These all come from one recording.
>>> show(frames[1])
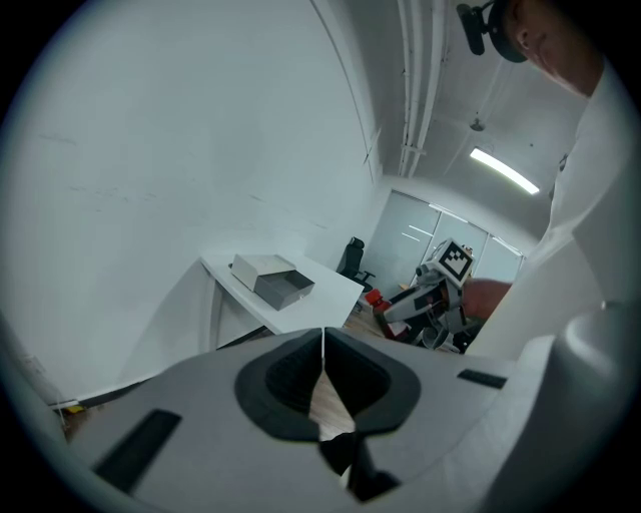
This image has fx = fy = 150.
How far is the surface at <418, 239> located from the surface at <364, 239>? Approx. 1181 mm
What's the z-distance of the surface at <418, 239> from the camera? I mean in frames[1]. Approx. 2908 mm
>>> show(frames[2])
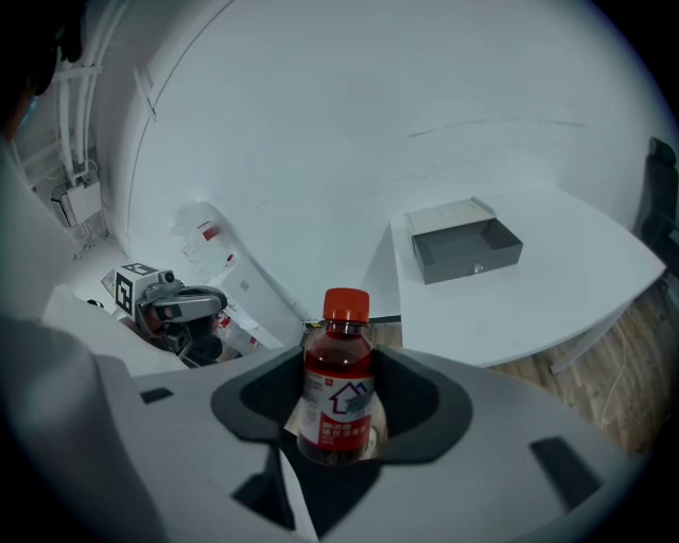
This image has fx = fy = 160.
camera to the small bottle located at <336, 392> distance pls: Approx. 73 mm
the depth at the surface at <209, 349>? Approx. 855 mm
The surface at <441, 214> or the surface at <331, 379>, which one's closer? The surface at <331, 379>
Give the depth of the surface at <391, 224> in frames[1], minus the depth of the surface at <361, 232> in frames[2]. 2380 mm
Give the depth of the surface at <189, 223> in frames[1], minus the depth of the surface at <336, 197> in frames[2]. -201 mm
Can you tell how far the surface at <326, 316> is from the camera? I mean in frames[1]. Approx. 514 mm
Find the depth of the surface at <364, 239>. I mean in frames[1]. Approx. 3233 mm
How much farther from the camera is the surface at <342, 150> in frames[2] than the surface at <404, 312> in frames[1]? 292 mm
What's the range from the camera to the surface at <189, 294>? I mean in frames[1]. Approx. 507 mm
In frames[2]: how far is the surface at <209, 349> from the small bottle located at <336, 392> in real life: Approx. 1290 mm
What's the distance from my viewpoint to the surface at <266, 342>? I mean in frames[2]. Approx. 1043 mm
